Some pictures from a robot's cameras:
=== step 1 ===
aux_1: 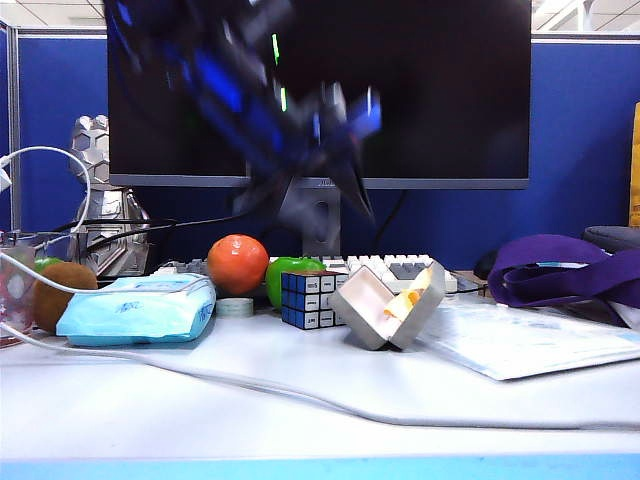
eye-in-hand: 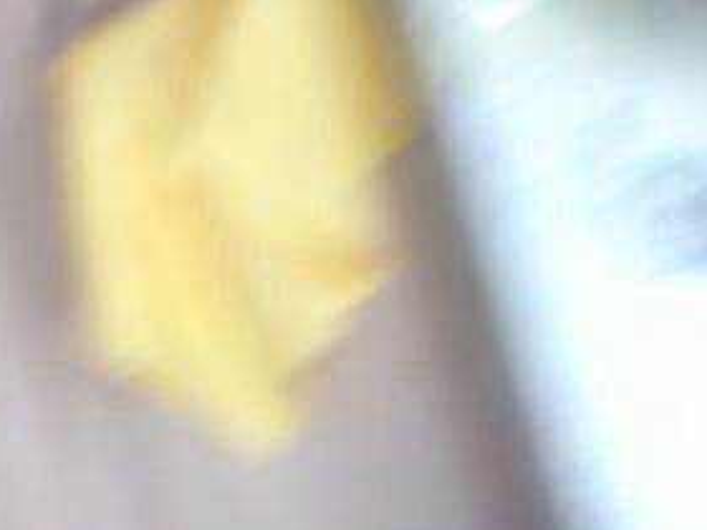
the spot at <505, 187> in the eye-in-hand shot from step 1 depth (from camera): 250 millimetres
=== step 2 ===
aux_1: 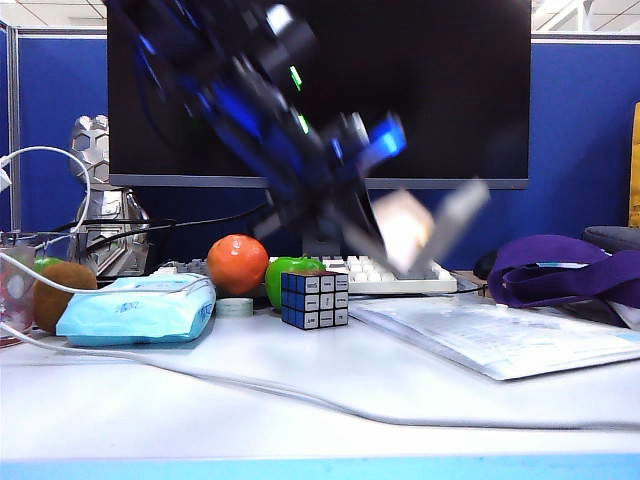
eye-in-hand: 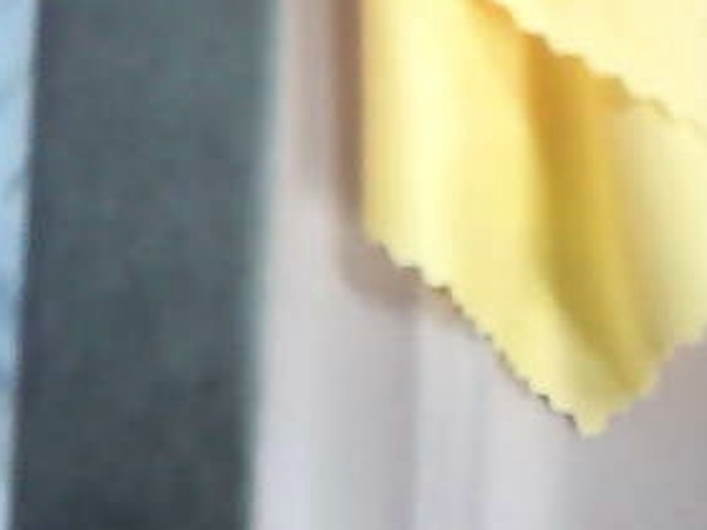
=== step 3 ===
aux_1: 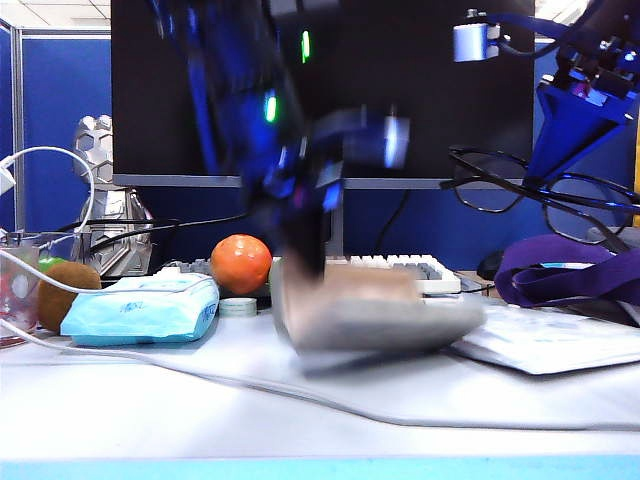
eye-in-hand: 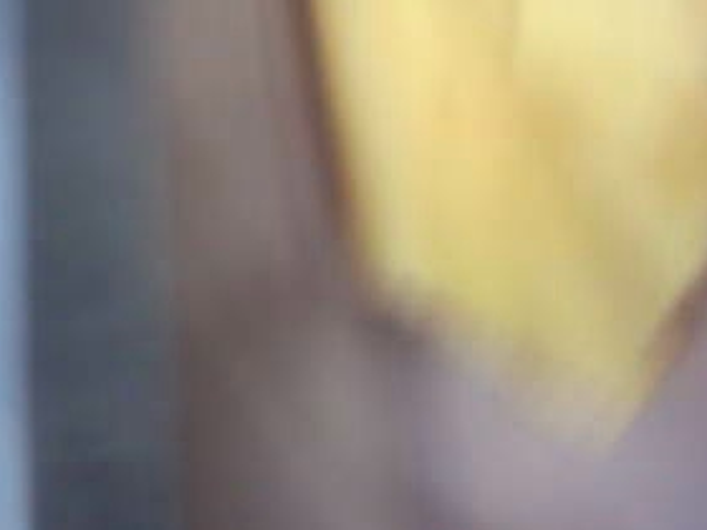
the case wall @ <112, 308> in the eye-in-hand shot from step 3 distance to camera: 98 millimetres
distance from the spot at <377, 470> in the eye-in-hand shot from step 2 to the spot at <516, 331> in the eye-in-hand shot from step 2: 26 millimetres
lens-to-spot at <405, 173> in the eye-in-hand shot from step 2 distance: 140 millimetres
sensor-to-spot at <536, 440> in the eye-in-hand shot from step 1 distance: 241 millimetres
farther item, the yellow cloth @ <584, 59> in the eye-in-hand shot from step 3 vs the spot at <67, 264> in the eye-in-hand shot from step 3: the yellow cloth @ <584, 59> in the eye-in-hand shot from step 3
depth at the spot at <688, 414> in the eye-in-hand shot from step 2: 162 millimetres
